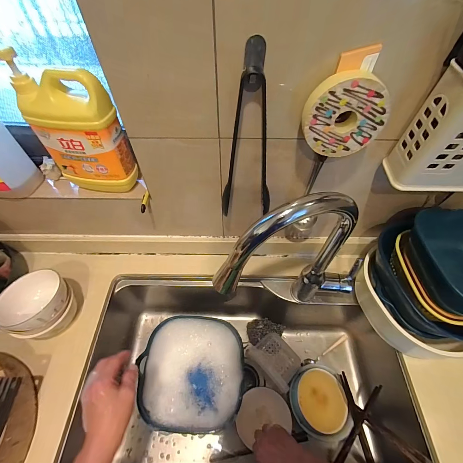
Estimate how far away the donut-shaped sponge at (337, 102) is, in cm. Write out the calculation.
Edge pixels: (301, 114), (389, 114)
Real size ~ 11.9 cm
Size in pixels = 389 - 301 = 88 px
Focal length ~ 250 px
Distance = focal length * real size / size in pixels = 250 * 11.9 / 88 = 33.8 cm
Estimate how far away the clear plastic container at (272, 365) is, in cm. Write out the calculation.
Edge pixels: (248, 347), (288, 390)
Real size ~ 14.7 cm
Size in pixels = sqrt((288 - 248)**2 + (390 - 347)**2) = 59 px
Distance = focal length * real size / size in pixels = 250 * 14.7 / 59 = 62.3 cm
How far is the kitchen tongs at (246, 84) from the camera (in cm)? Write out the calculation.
Edge pixels: (262, 36), (262, 214)
Real size ~ 28.7 cm
Size in pixels = 214 - 36 = 178 px
Distance = focal length * real size / size in pixels = 250 * 28.7 / 178 = 40.3 cm
